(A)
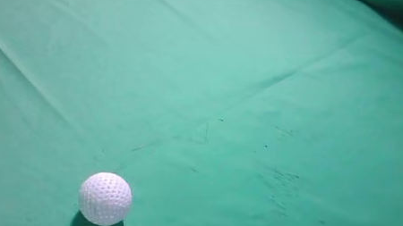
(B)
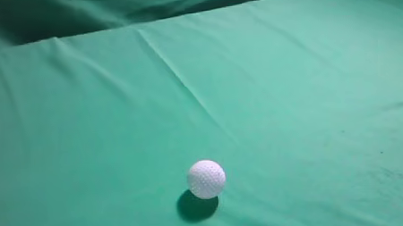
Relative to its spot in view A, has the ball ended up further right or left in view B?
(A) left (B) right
B
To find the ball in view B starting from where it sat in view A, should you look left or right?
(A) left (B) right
B
